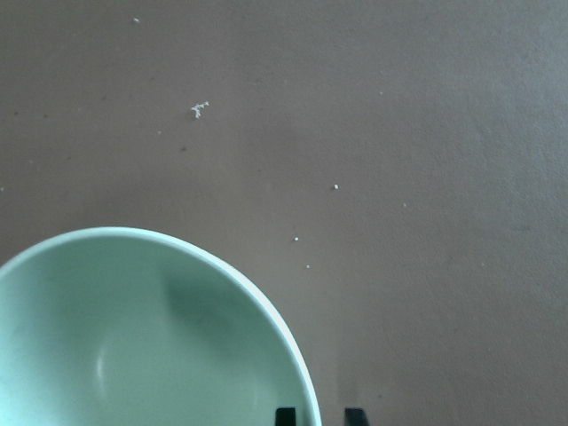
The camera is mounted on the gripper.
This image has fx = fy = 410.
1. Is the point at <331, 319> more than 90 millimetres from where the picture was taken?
Yes
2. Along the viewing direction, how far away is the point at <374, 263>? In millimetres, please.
182 millimetres
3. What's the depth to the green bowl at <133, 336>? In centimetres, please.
18.7 centimetres
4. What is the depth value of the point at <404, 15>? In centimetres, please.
18.3 centimetres
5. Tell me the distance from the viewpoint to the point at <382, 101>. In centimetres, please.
18.3 centimetres
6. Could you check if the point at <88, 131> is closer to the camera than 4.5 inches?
No
